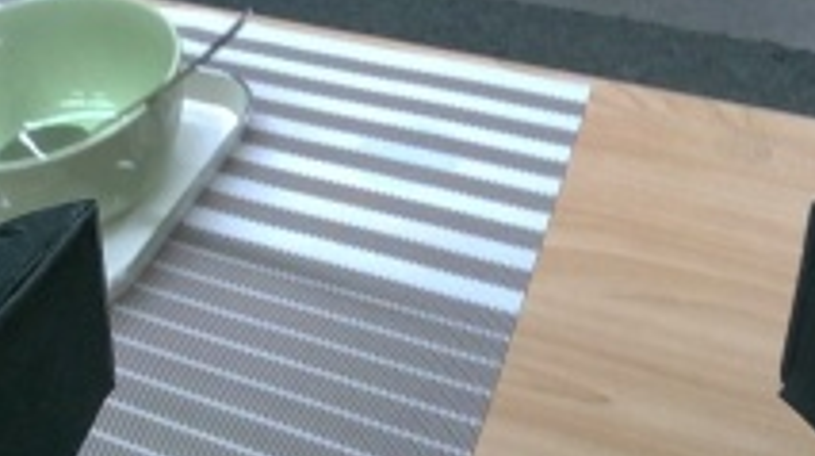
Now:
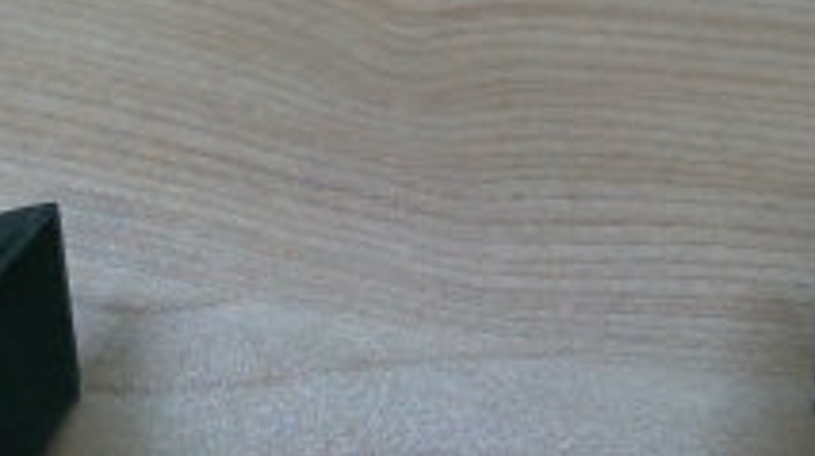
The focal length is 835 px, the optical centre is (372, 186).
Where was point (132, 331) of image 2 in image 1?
out of view
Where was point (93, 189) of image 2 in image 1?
out of view
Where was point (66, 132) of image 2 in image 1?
out of view
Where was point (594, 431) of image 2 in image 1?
out of view
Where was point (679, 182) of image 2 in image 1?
out of view
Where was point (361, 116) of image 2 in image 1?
out of view
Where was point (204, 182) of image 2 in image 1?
out of view
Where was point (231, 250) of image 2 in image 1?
out of view
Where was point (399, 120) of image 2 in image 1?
out of view
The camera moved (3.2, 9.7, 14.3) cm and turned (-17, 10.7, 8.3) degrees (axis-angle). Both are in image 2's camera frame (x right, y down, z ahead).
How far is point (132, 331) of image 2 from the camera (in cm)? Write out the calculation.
Match in image 1: out of view, so can't triangulate
Estimated depth ≈ 10.2 cm
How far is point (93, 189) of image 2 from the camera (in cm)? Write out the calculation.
Match in image 1: out of view, so can't triangulate
Estimated depth ≈ 11.1 cm
